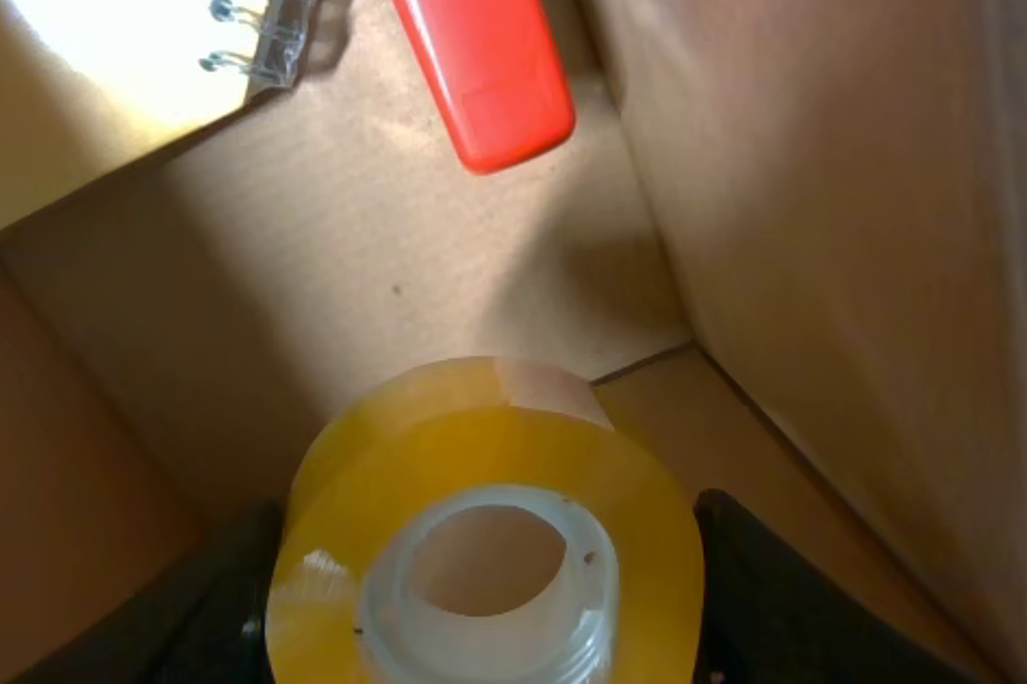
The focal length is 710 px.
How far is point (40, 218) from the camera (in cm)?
14.1
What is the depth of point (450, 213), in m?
0.15
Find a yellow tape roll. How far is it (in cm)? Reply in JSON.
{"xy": [485, 433], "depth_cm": 7.8}
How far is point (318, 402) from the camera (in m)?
0.16
